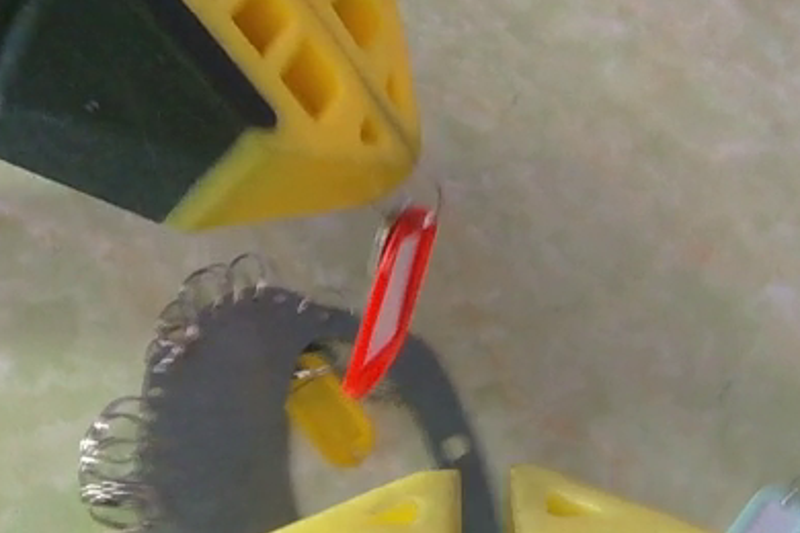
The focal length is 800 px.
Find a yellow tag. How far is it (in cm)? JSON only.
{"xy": [327, 417], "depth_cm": 30.6}
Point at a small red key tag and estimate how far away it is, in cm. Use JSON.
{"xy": [409, 234], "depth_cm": 15.5}
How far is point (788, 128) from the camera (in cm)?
46.8
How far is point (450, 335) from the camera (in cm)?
34.1
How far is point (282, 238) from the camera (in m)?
0.36
